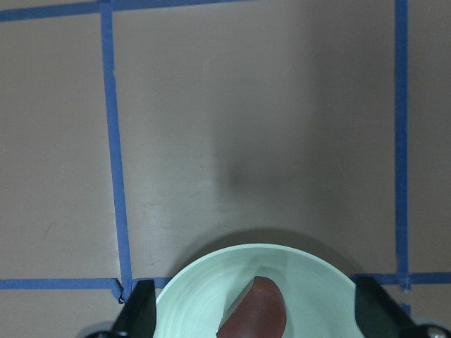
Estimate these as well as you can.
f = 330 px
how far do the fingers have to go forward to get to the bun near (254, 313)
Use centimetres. Approximately 5.8 cm
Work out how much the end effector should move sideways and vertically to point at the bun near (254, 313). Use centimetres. Right by 0.5 cm; down by 4.7 cm
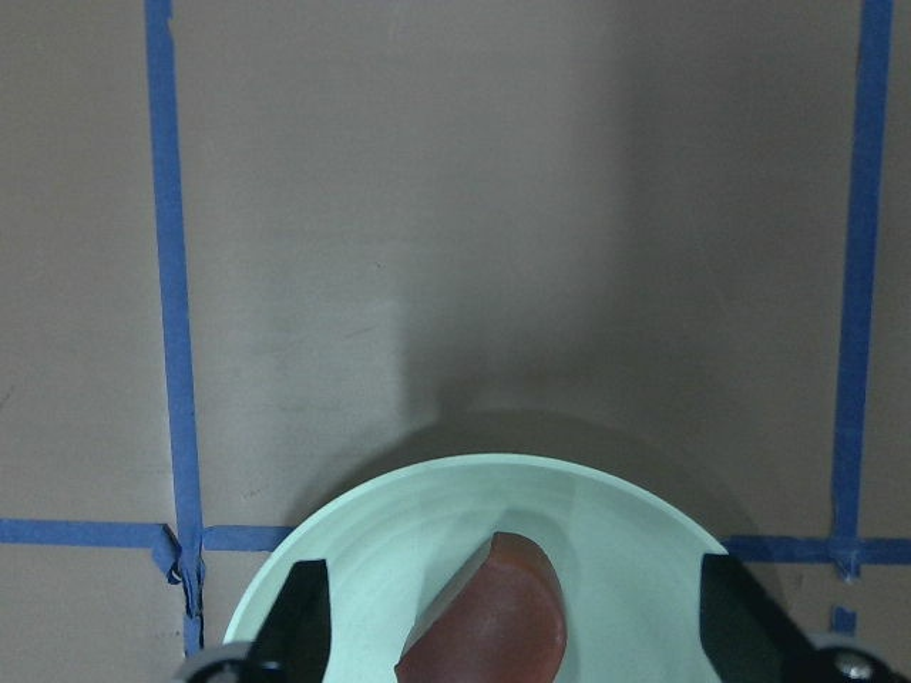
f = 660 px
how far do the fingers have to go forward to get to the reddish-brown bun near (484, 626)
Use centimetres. Approximately 3.7 cm
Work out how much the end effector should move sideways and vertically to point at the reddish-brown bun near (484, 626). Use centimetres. Left by 0.5 cm; down by 3.3 cm
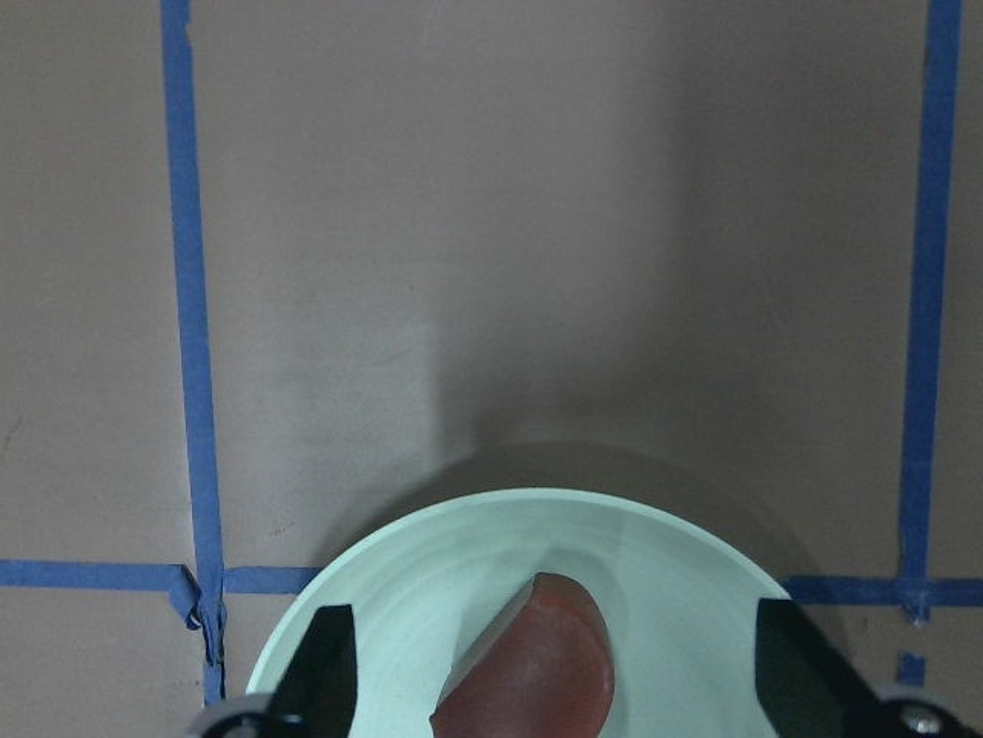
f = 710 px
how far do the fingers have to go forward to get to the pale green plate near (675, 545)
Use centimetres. Approximately 6.1 cm
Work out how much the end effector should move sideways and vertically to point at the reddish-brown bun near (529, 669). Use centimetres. Left by 0.3 cm; down by 3.2 cm
